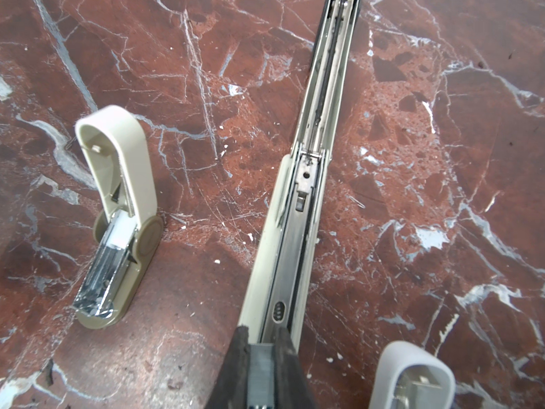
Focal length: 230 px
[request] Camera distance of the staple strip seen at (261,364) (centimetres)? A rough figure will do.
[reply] Roughly 8 centimetres.
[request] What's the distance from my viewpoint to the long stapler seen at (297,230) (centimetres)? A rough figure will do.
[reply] Roughly 13 centimetres.
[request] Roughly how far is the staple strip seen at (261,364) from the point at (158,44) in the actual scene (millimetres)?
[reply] Roughly 228 millimetres.
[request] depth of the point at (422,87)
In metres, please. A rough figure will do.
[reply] Roughly 0.20 metres.
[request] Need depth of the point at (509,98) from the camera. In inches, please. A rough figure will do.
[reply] Roughly 8 inches.
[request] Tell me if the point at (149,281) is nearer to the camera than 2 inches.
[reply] No.
